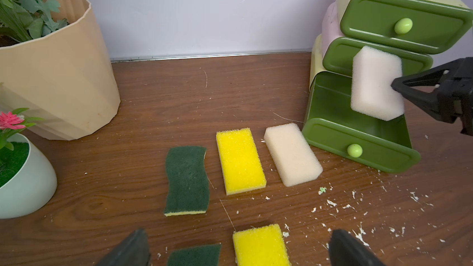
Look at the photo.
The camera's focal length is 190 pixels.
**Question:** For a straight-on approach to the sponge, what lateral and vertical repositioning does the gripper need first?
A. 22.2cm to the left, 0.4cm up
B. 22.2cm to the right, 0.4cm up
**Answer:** B

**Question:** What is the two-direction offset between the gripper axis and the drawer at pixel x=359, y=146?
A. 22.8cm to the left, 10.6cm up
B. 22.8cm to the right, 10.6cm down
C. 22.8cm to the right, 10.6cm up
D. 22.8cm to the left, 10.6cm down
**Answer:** B

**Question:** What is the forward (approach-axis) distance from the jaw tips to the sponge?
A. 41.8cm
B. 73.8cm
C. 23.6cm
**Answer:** C

